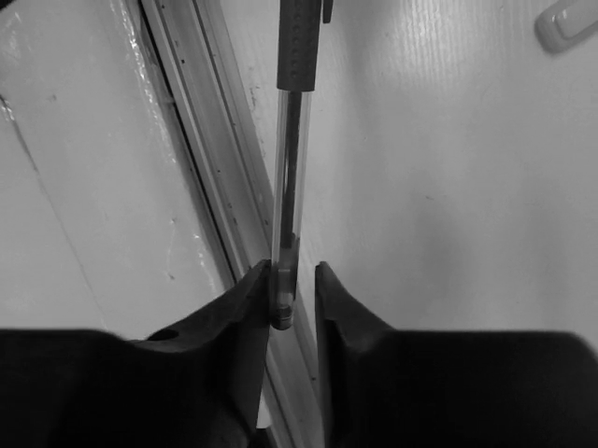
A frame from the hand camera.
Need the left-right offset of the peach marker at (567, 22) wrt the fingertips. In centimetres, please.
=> right by 13.9
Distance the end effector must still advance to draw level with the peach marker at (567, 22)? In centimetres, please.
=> 11.9
